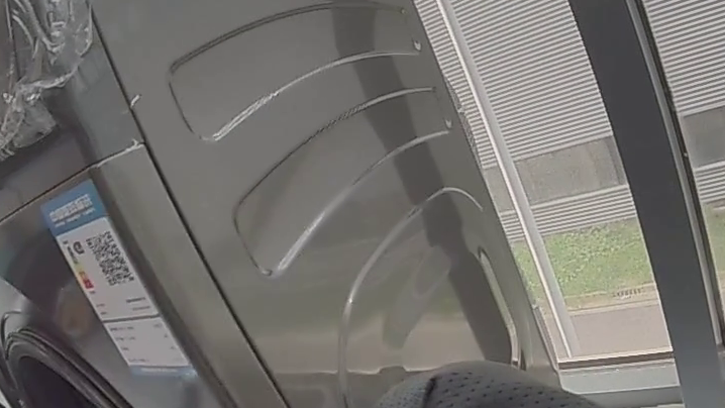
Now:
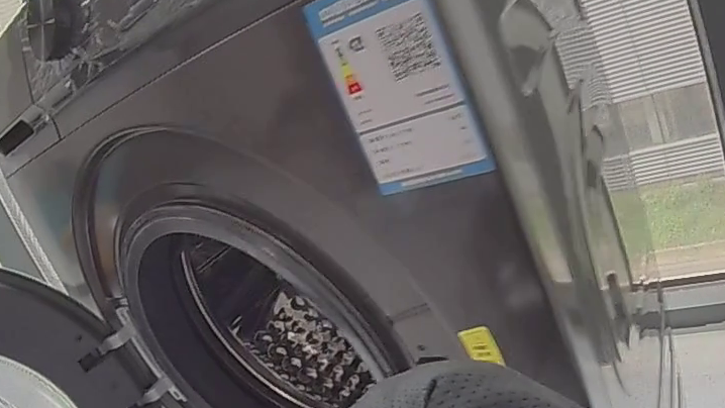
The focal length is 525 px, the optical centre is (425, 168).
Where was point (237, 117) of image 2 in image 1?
[32, 282]
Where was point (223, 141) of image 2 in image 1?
[31, 298]
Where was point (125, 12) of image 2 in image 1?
out of view
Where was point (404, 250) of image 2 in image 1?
out of view
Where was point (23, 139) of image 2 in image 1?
out of view
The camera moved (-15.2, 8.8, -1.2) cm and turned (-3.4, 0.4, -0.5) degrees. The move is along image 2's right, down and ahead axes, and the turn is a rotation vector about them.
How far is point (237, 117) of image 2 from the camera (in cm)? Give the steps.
Match in image 1: (32, 282)
Lens distortion: too large to triangulate
Depth ≈ 31.3 cm
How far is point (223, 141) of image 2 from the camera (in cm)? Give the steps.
Match in image 1: (31, 298)
Lens distortion: too large to triangulate
Depth ≈ 32.7 cm
